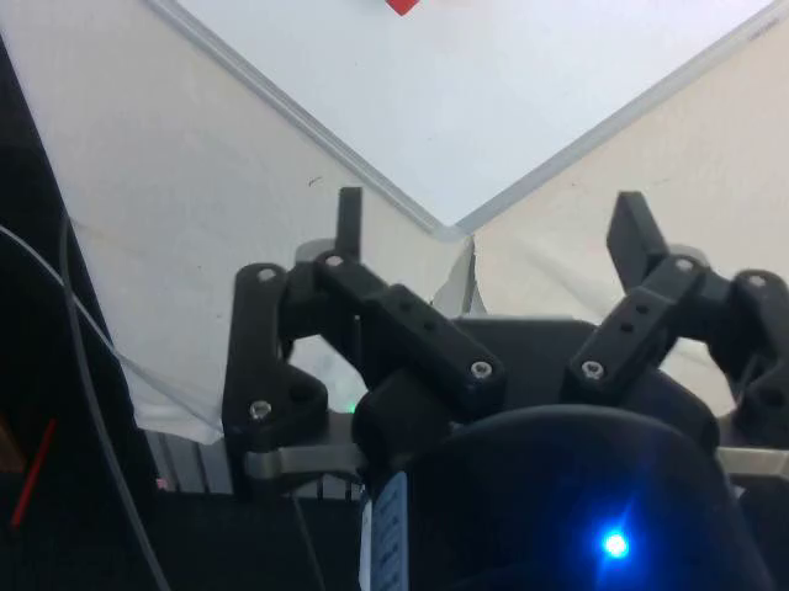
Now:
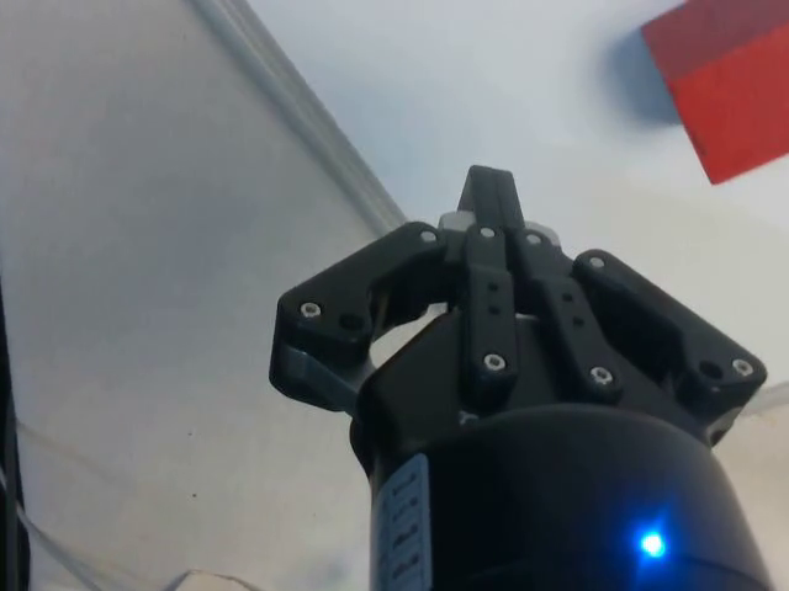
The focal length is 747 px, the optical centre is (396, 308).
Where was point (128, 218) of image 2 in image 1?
[114, 116]
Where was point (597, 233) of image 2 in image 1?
[391, 69]
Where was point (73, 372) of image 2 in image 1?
[114, 232]
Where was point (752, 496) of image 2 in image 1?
[593, 250]
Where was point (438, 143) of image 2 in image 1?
[270, 28]
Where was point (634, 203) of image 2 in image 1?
[404, 44]
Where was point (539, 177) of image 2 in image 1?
[339, 38]
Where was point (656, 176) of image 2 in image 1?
[409, 23]
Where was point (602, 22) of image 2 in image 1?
out of view
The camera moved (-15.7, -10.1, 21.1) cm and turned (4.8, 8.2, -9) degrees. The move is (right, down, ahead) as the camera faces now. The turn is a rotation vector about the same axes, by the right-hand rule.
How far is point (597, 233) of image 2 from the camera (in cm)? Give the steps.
Match in image 1: (391, 69)
Lens distortion: small
With the camera's turn undone = (391, 69) rotated by (-4.8, -8.2, 9) degrees = (317, 128)
Disparity in x = 317 - 597 = -280 px
Pixels from centre = 317 - 396 = -79 px
Depth = (focal length * move right - pixels from centre * move ahead) / disparity = (747 * (-15.7) - (-79) * 21.1) / (-280) = (-11727.9 - (-1666.9)) / (-280) = -10061 / (-280) = 35.9 cm
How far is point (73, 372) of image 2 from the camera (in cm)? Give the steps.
Match in image 1: (114, 232)
Lens distortion: small
With the camera's turn undone = (114, 232) rotated by (-4.8, -8.2, 9) degrees = (-1, 237)
Disparity in y = 237 - 372 = -135 px
Pixels from centre = 237 - 308 = -71 px
Depth = (focal length * move down - pixels from centre * move ahead) / disparity = (747 * (-10.1) - (-71) * 21.1) / (-135) = (-7544.7 - (-1498.1)) / (-135) = -6046.6 / (-135) = 44.8 cm
